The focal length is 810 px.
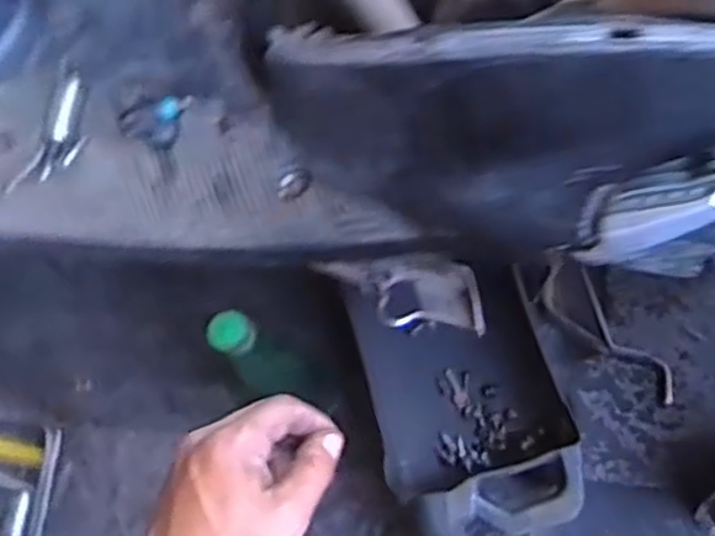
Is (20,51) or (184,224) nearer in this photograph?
(184,224)

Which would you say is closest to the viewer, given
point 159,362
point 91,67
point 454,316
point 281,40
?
point 281,40

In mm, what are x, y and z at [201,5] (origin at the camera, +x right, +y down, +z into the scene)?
(-115, -203, 666)

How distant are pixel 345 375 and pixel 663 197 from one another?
18.52 inches

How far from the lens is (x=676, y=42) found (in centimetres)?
32.3

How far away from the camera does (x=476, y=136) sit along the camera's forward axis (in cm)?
43.9

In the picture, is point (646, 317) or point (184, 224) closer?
point (184, 224)

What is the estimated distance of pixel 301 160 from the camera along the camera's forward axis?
58.1cm

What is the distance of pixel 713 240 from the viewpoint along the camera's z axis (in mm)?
472

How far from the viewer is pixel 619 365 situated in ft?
2.580

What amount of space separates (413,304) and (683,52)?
303 mm

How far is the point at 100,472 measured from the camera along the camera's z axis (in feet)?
2.742

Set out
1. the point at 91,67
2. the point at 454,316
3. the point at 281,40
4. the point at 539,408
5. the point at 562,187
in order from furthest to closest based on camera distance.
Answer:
the point at 539,408
the point at 91,67
the point at 454,316
the point at 281,40
the point at 562,187

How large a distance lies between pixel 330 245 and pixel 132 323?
0.399m

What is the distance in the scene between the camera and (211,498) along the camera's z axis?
0.438 meters

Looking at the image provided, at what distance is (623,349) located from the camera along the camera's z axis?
771 millimetres

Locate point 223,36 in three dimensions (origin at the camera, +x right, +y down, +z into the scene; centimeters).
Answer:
(-9.8, -17.9, 66.1)

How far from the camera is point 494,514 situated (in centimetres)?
69.2

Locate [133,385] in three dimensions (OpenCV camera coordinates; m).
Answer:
(-0.214, 0.117, 0.866)

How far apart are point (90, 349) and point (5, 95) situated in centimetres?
28.9

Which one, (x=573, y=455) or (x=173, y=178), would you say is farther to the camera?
(x=573, y=455)

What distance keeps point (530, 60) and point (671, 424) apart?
0.523m

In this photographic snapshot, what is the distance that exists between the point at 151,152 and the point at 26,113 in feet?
0.370
